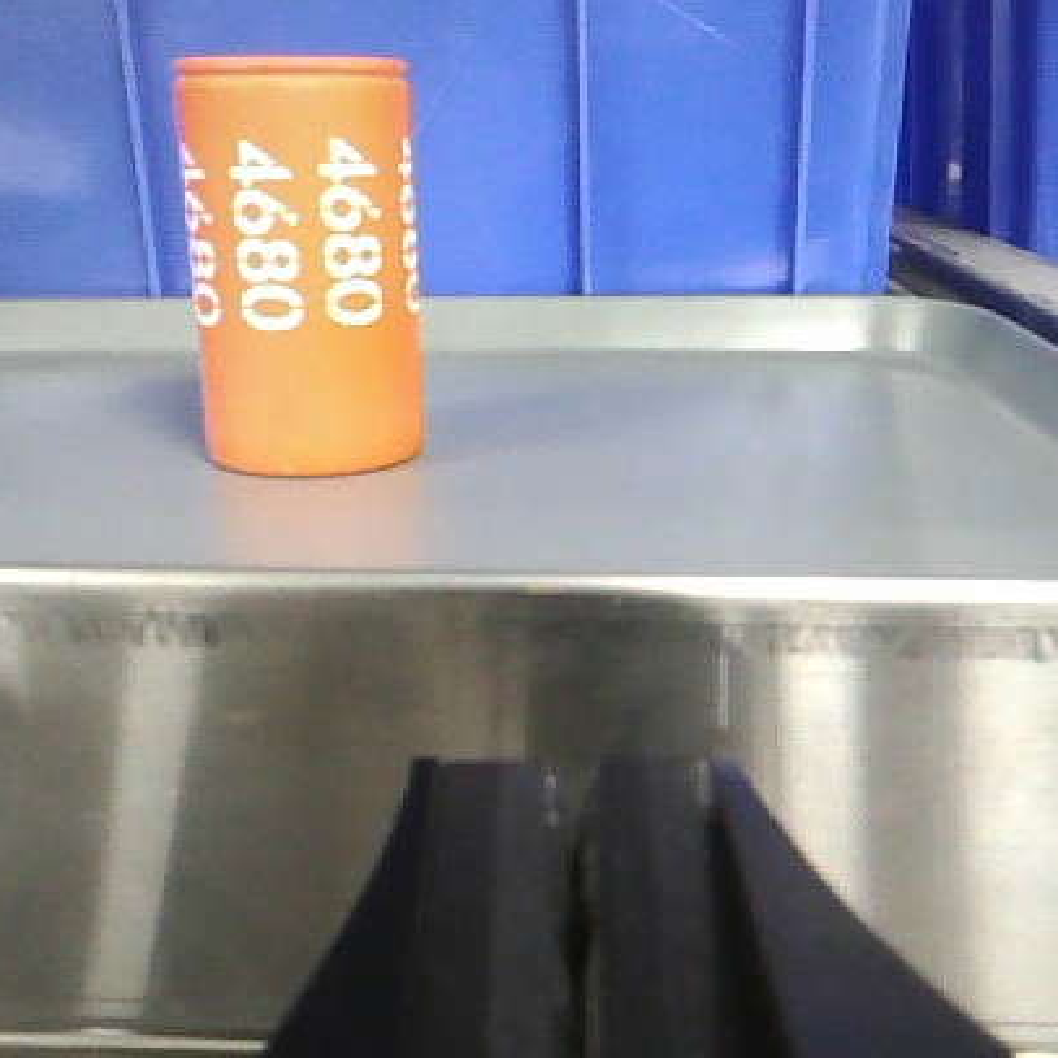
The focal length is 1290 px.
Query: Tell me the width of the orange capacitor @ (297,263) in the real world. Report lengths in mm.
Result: Probably around 44 mm.
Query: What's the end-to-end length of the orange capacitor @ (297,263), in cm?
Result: I'd guess 7.9 cm.
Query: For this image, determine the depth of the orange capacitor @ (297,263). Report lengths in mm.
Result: Roughly 246 mm.
